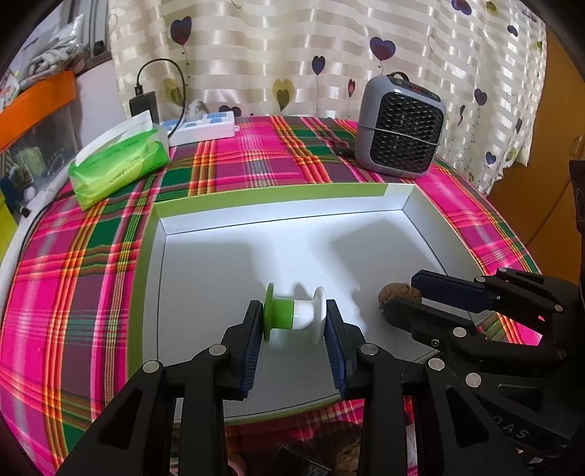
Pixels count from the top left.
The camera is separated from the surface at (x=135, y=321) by 94 millimeters.
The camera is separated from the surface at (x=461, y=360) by 66 millimeters.
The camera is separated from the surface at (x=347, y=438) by 91 millimeters.
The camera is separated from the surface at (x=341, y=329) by 91 millimeters.
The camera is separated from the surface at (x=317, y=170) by 262 millimeters.
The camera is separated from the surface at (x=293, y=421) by 97 millimeters.
